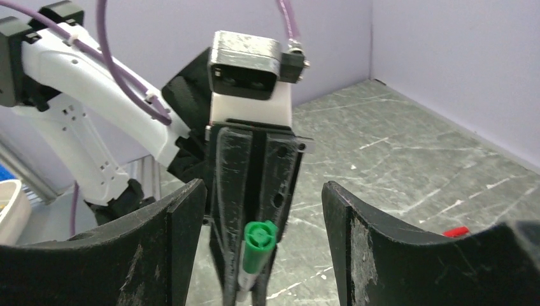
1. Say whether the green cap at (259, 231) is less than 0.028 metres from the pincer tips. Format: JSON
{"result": false}
